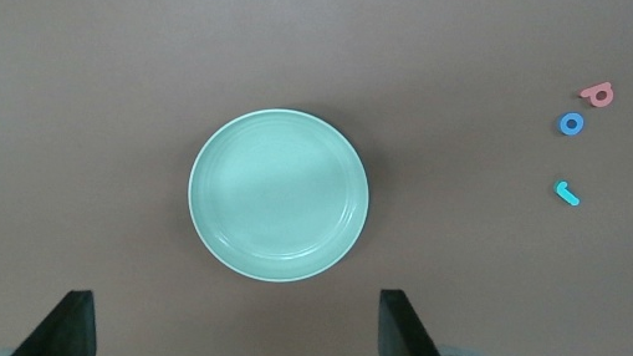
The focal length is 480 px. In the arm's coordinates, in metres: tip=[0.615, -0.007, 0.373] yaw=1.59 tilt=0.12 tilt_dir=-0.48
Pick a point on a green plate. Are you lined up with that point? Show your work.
Green plate: at (277, 194)
Where the gripper would land: (277, 113)
Offset right in the image ≈ -0.002 m
Offset up in the image ≈ -0.097 m
Image right, in the arm's axes = (cos(yaw), sin(yaw)) = (cos(1.59), sin(1.59)) = (-0.019, 1.000)
Image up, in the arm's axes = (-sin(yaw), cos(yaw)) = (-1.000, -0.019)
Move = offset right * image right + offset up * image up = -0.002 * (-0.019, 1.000) + (-0.097) * (-1.000, -0.019) = (0.097, 0.000) m
Target = tip + move = (0.615, -0.007) + (0.097, 0.000) = (0.712, -0.007) m
Distance to move = sqrt(0.097^2 + 0.000^2) = 0.097 m
Lined up (within 0.02 m)? 0.097 >= 0.02, so no
